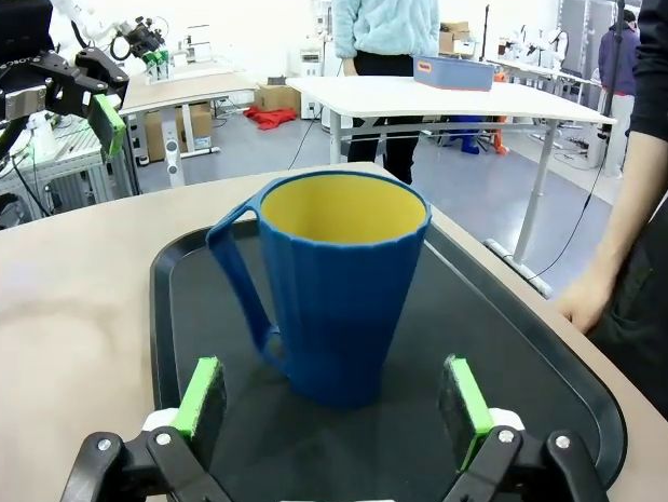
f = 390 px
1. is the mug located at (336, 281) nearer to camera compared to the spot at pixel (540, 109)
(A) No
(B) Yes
B
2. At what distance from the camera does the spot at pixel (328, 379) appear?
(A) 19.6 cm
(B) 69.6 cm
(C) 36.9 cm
A
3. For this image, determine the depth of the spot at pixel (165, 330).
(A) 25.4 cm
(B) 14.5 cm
A
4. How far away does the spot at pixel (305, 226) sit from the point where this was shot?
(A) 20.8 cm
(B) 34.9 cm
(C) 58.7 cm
A
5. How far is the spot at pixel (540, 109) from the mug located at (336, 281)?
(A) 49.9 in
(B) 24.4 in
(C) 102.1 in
A
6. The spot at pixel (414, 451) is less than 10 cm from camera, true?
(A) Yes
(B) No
B
